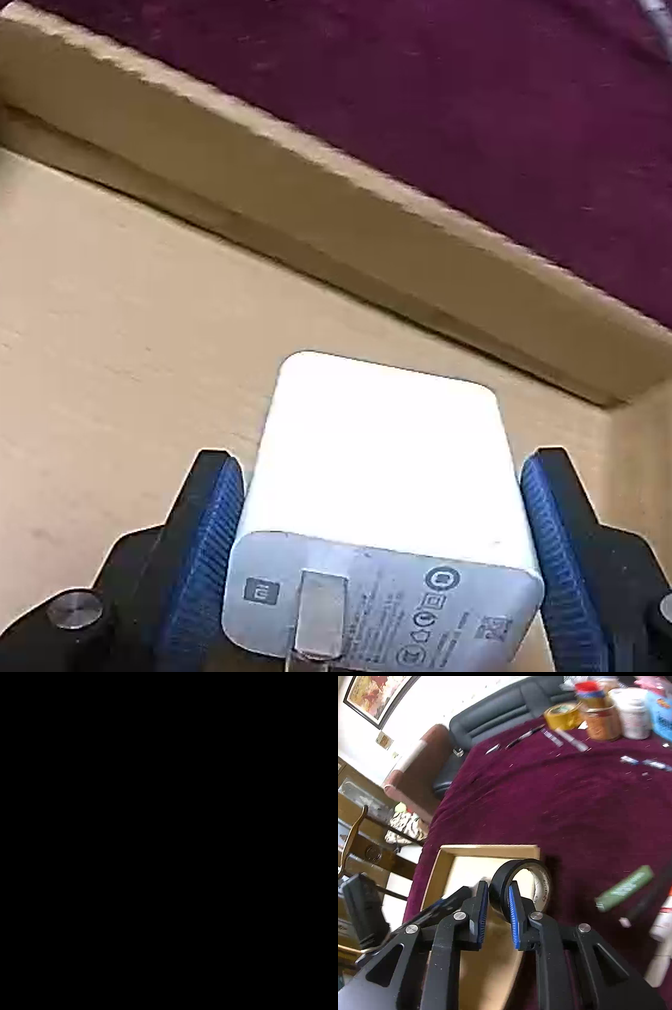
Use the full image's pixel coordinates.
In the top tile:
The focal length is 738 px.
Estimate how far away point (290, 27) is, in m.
0.230
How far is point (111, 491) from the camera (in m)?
0.135
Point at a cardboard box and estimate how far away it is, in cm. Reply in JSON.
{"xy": [324, 225], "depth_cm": 16.7}
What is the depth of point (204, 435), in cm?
15.1
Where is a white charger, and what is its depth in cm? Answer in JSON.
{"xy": [390, 506], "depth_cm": 10.1}
